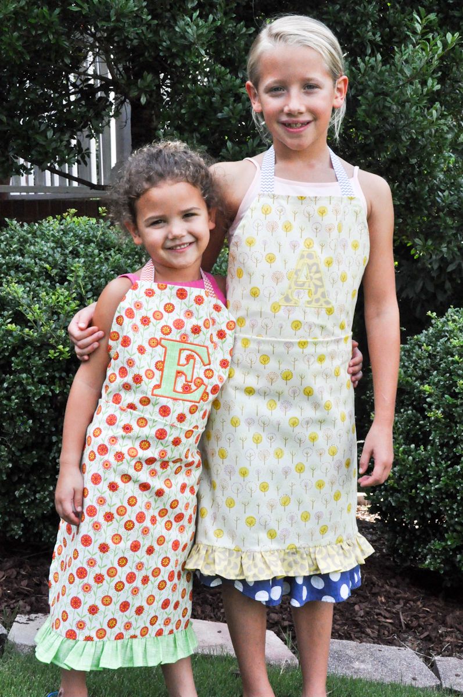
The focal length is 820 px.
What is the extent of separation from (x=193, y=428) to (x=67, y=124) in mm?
2366

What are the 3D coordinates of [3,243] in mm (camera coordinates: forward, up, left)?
(3211, 412, 894)

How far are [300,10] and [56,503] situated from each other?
2897mm

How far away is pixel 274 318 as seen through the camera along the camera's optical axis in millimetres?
2232

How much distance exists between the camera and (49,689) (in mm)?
2469

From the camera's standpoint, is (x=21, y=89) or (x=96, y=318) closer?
(x=96, y=318)

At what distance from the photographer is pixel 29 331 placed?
114 inches

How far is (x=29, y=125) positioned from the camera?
3.84 metres

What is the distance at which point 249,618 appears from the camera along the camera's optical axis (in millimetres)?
2328

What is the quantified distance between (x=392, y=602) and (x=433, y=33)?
2.63 metres

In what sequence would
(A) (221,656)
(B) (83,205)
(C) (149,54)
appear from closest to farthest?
(A) (221,656)
(C) (149,54)
(B) (83,205)

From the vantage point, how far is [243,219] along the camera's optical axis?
225 centimetres

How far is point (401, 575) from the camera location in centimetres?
368

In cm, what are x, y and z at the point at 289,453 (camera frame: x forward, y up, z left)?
(226, -29, -16)

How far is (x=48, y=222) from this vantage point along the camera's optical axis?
3.48m

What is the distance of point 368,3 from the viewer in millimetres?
3844

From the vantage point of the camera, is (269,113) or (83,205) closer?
(269,113)

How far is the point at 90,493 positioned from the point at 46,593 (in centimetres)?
128

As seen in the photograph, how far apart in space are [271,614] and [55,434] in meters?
1.13

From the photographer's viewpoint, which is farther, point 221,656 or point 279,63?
point 221,656

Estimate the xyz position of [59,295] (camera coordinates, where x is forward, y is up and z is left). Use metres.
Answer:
(2.92, 0.19, 0.61)

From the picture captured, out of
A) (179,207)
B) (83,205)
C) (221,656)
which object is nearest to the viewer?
(179,207)

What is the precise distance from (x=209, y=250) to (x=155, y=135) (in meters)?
2.14
